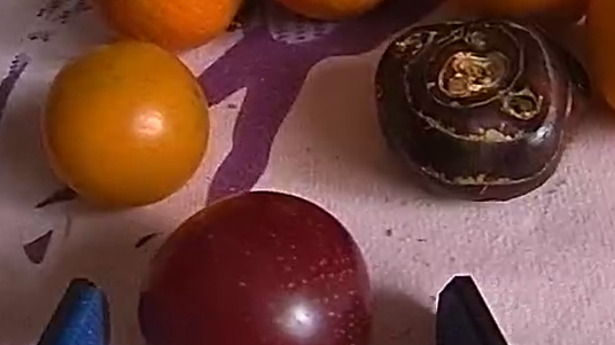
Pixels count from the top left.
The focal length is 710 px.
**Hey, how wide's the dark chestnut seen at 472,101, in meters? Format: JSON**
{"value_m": 0.039}

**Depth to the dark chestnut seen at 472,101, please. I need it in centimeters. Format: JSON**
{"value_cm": 13.1}

